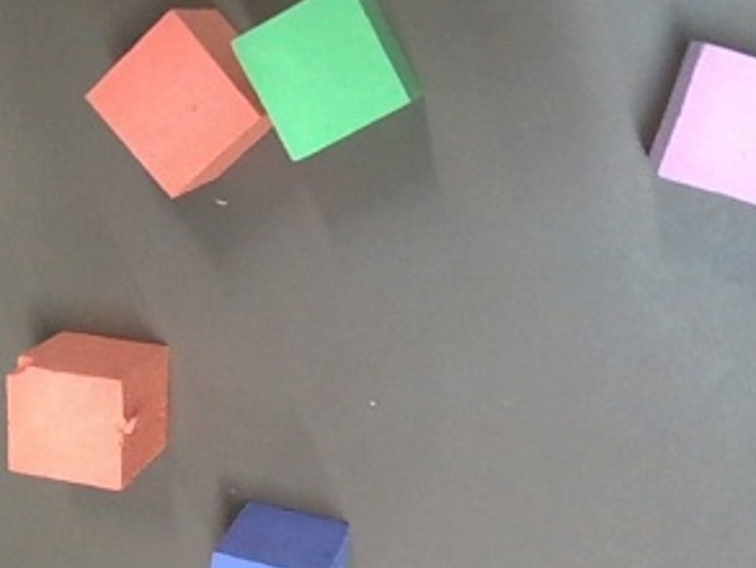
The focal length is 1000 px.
[request] Suppose the green block located at 326,65 gets towed away from the orange block located at 83,396. Which side of the green block located at 326,65 is at the front, right or left?
[reply] right
[request] If the green block located at 326,65 and the pink block located at 749,120 were swept rightward together in the camera's view, which of the pink block located at 749,120 or the green block located at 326,65 would be at the back, liable to be bumped from behind?
[reply] the green block
[request] If the robot exchanged the positions of the orange block located at 83,396 and the pink block located at 749,120, would the orange block located at 83,396 appear on the right or left of the pink block located at 749,120?
[reply] right
